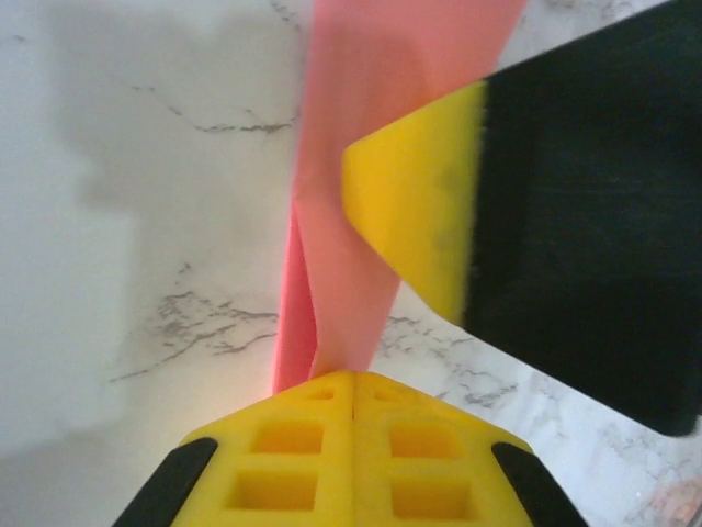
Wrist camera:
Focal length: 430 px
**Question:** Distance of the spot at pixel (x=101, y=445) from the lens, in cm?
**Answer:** Its depth is about 7.2 cm.

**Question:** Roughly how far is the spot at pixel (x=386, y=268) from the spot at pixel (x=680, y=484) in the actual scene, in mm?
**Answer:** Just about 348 mm.

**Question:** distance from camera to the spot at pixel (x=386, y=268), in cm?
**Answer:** Roughly 9.9 cm.

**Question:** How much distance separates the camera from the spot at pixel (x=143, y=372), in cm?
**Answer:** Roughly 7.5 cm.

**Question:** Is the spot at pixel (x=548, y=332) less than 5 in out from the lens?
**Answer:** Yes.

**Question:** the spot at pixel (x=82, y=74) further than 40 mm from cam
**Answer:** Yes.

